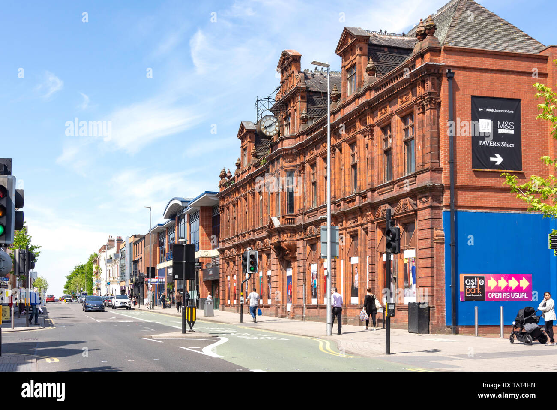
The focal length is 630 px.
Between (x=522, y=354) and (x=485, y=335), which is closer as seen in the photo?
(x=522, y=354)

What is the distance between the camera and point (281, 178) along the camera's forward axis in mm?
41062

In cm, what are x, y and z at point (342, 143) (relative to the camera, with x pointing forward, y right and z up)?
(3350, 344, 328)

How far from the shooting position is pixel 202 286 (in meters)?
66.0

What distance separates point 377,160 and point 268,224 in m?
14.8

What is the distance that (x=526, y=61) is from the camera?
87.1 ft

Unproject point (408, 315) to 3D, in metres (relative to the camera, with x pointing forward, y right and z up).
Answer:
(24.59, 5.10, -4.31)

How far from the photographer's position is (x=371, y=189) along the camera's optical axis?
2986 centimetres

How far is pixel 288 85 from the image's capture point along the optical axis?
42.3 meters

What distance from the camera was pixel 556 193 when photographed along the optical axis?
63.9ft

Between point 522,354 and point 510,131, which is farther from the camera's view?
point 510,131

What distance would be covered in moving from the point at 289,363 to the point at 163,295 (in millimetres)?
57360

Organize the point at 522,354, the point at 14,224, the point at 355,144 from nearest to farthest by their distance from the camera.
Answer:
the point at 14,224 < the point at 522,354 < the point at 355,144

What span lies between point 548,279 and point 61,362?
1956 cm

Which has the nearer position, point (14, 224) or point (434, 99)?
point (14, 224)

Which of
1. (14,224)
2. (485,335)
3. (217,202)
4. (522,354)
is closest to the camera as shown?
(14,224)

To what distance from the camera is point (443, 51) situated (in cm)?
2536

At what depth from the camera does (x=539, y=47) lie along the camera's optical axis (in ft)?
90.9

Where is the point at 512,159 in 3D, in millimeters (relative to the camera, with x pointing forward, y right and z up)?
(25969, 9652, 1884)

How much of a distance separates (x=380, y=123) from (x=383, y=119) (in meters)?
0.50

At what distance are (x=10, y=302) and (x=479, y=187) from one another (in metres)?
35.0

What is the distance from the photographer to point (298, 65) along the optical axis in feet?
136

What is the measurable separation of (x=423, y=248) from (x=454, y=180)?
2.98 m
